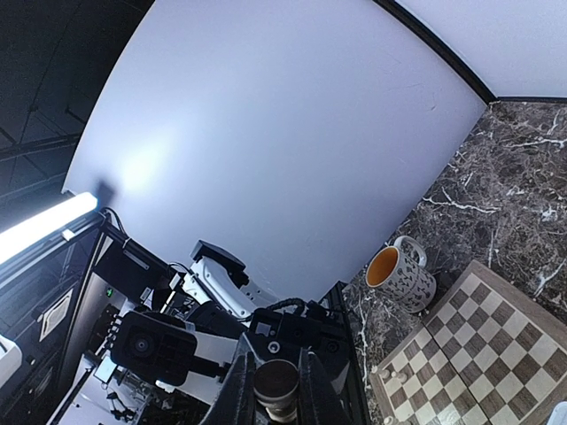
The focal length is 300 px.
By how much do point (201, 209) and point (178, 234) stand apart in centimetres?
11.2

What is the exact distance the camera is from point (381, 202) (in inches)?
32.34

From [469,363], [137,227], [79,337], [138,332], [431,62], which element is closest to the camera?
[138,332]

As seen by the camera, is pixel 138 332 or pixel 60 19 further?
pixel 60 19

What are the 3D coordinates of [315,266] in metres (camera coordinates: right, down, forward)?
(0.121, 0.157, 0.891)

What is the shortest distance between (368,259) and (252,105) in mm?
556

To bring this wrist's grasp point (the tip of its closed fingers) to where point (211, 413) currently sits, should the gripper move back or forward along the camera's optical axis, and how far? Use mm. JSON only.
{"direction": "back", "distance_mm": 33}

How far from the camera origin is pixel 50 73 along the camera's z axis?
2.210 meters

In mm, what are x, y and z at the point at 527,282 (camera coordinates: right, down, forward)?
(371, 102, 331)

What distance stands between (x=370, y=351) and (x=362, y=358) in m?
0.024

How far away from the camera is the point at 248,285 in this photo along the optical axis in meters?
0.578

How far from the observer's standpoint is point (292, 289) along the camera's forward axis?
91.8 centimetres

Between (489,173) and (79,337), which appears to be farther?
(79,337)

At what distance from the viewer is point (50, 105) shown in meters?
2.433

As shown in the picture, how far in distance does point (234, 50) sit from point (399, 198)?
609 mm

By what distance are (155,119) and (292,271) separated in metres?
0.596

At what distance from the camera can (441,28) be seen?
600mm

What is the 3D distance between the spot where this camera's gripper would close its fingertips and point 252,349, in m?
0.066

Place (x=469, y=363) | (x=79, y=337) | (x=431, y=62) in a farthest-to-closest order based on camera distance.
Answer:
(x=79, y=337), (x=431, y=62), (x=469, y=363)

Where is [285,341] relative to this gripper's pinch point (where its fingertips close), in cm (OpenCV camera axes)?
(0.6, 3.1, 9.1)

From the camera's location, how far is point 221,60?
0.722m

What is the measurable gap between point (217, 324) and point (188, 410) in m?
3.708

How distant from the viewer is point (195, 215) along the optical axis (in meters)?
0.858

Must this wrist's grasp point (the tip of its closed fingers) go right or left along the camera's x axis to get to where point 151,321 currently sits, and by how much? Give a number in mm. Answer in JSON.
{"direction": "left", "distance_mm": 76}

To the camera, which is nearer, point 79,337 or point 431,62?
point 431,62

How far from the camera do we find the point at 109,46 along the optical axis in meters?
2.779

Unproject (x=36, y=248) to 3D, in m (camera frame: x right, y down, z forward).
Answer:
(-0.556, 0.082, 0.554)
